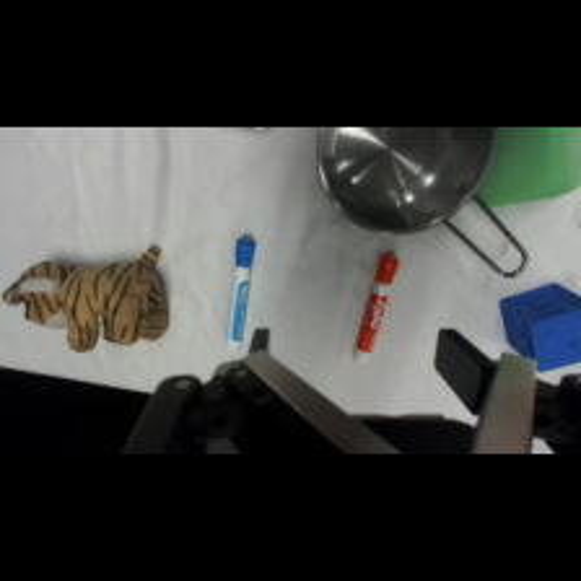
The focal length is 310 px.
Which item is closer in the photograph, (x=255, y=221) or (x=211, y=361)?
(x=255, y=221)

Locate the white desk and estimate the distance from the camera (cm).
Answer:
(169, 182), 29.2 cm

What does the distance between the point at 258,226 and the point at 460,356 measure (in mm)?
224

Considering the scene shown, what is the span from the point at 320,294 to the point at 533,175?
20.0cm

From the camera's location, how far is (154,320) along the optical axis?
322 mm

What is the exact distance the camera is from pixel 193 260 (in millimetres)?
319

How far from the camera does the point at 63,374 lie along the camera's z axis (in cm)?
37.5

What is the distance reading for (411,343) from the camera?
34.6cm

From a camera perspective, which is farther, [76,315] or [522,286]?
[522,286]

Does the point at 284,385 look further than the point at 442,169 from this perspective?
No

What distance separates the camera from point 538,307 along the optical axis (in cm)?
29.5

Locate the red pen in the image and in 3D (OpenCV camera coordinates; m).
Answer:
[377,304], at (0.085, 0.010, 0.310)

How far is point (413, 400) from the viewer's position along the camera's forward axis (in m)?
0.37

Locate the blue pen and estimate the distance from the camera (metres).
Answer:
(242,289), 0.314 metres

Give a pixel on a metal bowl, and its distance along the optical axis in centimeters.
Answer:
[403, 175], 27.2 centimeters

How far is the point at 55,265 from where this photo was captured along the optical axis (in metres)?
0.30

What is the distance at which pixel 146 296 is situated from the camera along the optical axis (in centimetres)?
28.5

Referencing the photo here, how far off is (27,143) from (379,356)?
40.3 cm

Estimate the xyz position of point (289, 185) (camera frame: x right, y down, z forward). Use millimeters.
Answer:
(-2, -101, 289)

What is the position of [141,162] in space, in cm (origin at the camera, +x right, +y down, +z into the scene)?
(-13.7, -12.1, 28.6)

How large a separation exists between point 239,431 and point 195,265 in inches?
9.70
